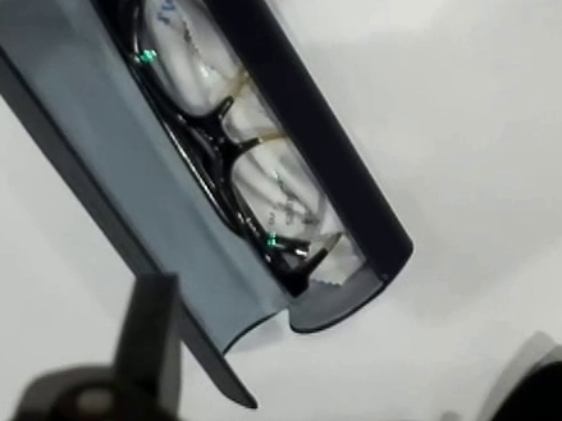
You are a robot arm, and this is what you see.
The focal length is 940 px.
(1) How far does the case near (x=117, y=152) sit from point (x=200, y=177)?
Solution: approximately 1.3 inches
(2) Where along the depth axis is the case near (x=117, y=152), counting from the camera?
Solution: approximately 13.5 inches
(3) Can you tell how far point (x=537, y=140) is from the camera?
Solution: approximately 14.6 inches
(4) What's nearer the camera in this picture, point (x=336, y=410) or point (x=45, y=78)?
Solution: point (x=45, y=78)
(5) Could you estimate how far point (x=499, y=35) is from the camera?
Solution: approximately 14.0 inches
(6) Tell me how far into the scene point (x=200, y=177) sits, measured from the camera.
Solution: approximately 13.6 inches
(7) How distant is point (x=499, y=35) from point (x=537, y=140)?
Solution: approximately 1.8 inches
